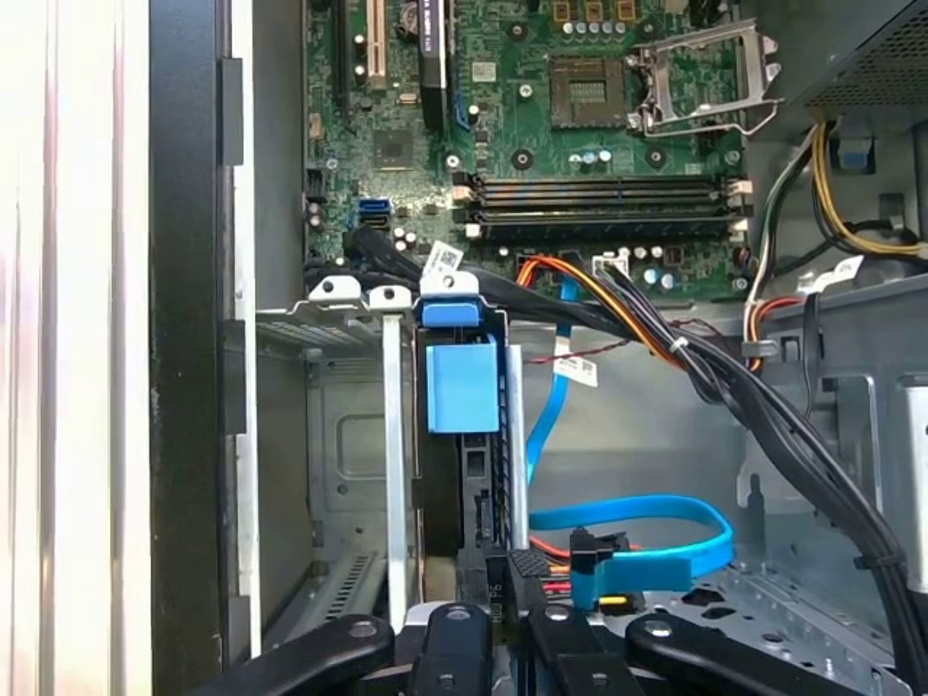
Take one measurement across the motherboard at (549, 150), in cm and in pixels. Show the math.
Physical size ≈ 24.2 cm
Opposite edges: (306, 150), (741, 150)
Apparent size = 741 - 306 = 435 px
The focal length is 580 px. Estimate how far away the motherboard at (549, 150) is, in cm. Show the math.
Depth = focal length * physical size / apparent size = 580 * 24.2 / 435 = 32.3 cm
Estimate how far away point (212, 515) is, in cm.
15.2
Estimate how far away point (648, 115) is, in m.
0.318
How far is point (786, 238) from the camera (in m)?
0.325
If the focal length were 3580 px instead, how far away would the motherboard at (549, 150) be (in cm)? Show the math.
Depth = focal length * physical size / apparent size = 3580 * 24.2 / 435 = 199.2 cm
